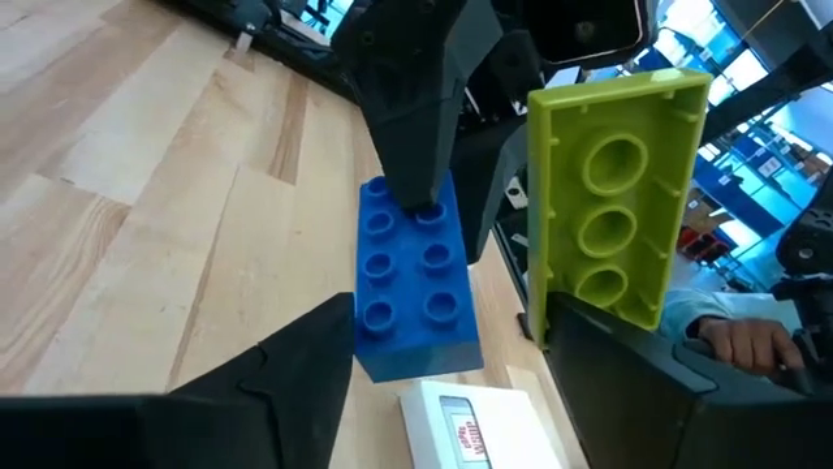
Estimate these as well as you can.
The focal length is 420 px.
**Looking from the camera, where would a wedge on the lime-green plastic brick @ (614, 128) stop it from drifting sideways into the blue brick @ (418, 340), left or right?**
left

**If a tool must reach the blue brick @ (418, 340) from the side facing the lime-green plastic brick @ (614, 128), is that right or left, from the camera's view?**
right

